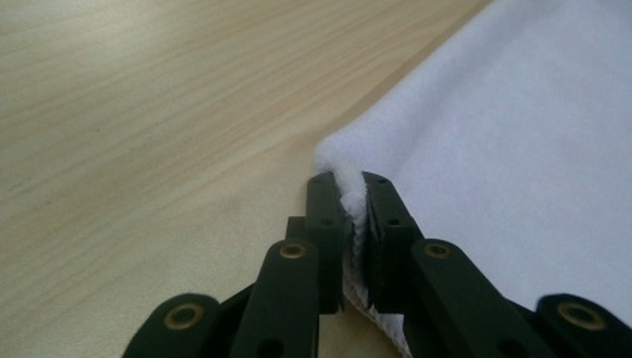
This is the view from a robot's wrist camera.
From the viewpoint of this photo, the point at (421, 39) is 8.0in away.
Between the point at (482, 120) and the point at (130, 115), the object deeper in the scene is the point at (482, 120).
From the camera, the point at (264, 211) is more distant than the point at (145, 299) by 0.9in.
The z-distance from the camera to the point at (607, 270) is 5.9in.
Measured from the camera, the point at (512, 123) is 7.3in away.
